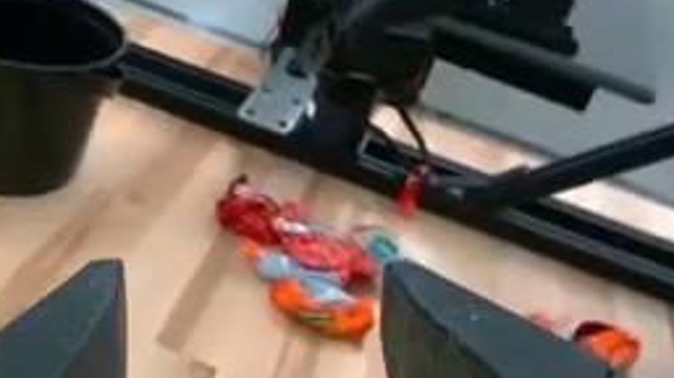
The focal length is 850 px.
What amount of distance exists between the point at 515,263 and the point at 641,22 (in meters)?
0.621

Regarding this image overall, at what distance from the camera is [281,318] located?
0.586 meters

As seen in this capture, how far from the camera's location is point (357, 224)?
2.350ft

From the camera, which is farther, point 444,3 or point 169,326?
point 169,326

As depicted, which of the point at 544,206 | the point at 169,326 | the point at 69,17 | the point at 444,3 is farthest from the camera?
the point at 544,206

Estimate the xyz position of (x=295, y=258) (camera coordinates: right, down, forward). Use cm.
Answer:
(-3.3, 5.0, 61.8)

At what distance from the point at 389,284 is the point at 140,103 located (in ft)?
2.272

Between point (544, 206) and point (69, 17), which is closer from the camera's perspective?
point (69, 17)

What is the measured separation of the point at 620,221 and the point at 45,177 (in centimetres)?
51.7

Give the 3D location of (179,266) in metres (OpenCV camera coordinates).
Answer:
(-0.112, 0.055, 0.594)

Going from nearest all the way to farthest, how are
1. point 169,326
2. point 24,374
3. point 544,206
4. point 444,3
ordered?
point 24,374 < point 444,3 < point 169,326 < point 544,206

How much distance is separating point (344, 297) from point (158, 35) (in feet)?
1.360

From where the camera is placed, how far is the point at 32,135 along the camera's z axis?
1.839 ft

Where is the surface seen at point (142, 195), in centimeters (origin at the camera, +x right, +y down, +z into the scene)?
(-15.3, 0.5, 65.1)

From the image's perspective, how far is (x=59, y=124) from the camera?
566 mm

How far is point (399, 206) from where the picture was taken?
760 millimetres

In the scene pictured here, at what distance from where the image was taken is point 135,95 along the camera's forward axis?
30.46 inches

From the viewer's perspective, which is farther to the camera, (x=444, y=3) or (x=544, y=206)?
(x=544, y=206)

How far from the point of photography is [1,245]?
54.8 cm

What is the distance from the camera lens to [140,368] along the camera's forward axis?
1.654 ft

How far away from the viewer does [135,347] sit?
517 millimetres

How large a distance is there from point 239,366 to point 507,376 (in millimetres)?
473

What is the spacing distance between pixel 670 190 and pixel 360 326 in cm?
267.1
